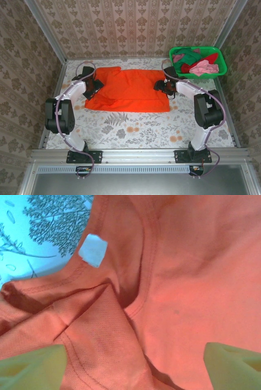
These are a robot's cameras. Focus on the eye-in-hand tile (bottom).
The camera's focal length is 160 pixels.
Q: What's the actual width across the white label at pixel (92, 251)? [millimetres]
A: 21 millimetres
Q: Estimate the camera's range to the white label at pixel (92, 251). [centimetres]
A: 14.4 centimetres
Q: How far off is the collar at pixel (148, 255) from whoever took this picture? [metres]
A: 0.159 metres
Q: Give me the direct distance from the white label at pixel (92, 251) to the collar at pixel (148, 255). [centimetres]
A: 5.5 centimetres
